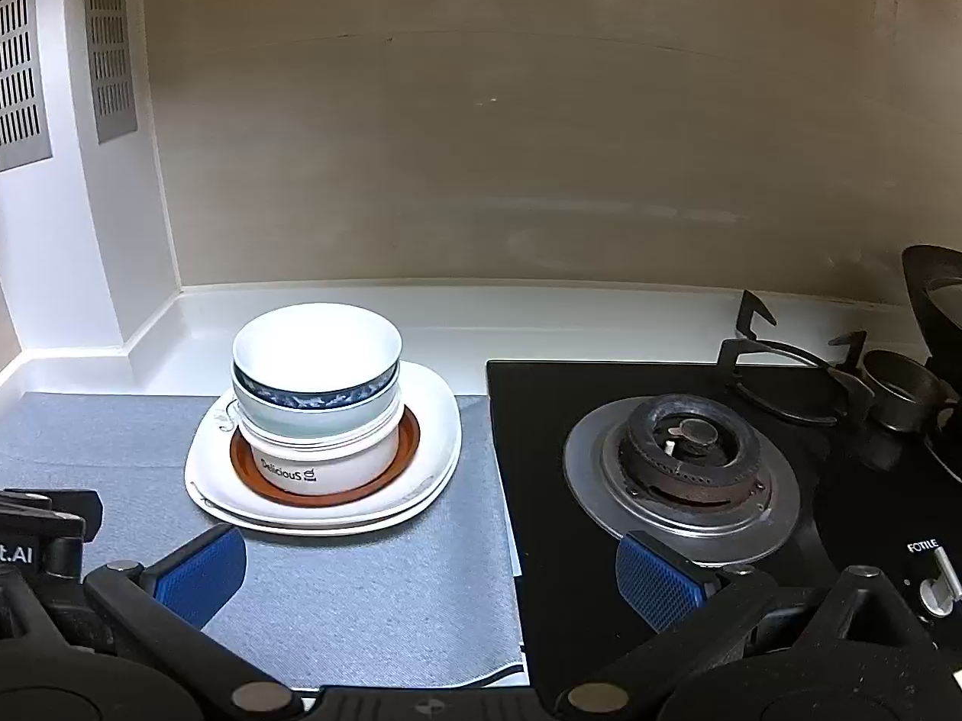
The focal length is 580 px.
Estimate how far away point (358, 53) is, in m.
0.51
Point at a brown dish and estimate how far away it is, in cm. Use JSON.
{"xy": [260, 484], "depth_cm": 40.9}
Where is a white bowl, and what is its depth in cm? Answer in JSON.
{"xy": [303, 357], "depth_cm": 39.0}
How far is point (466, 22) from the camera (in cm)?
48.4
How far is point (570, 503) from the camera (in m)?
0.41
